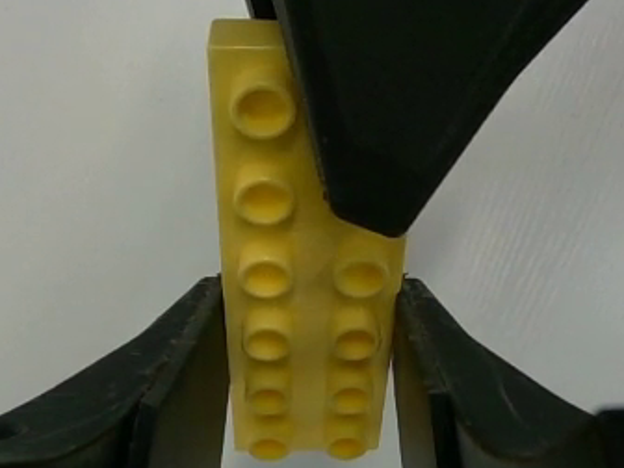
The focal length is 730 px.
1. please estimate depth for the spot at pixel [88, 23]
39.1 cm
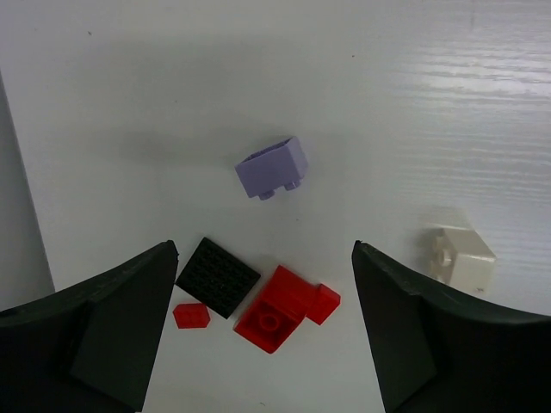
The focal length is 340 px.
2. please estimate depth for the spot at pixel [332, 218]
21.2 cm
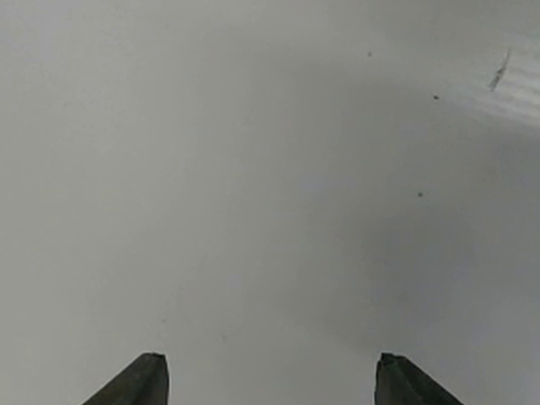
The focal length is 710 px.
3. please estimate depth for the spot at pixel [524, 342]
24.9 cm
